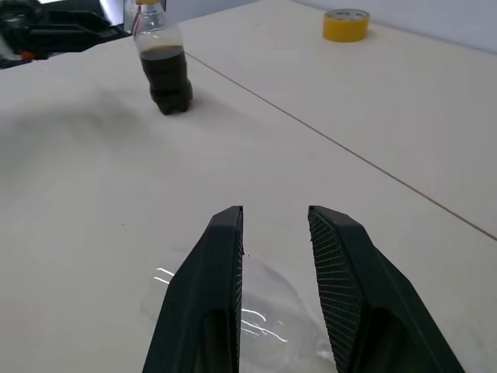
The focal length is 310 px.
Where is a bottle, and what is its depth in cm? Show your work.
Pixel: (158, 36)
Endpoints: (141, 59), (184, 51)
Size in pixels = sqrt((184 - 141)^2 + (59 - 51)^2) = 44 px
True size: about 5.5 cm
Distance = focal length * true size / size in pixels = 310 * 5.5 / 44 = 38.8 cm
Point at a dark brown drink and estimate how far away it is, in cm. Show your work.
Pixel: (163, 62)
Endpoints: (160, 46), (173, 111)
Size in pixels = sqrt((173 - 160)^2 + (111 - 46)^2) = 66 px
True size: about 8.4 cm
Distance = focal length * true size / size in pixels = 310 * 8.4 / 66 = 39.5 cm
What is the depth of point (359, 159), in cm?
33.5
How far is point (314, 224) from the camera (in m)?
0.095
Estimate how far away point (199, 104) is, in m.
0.447
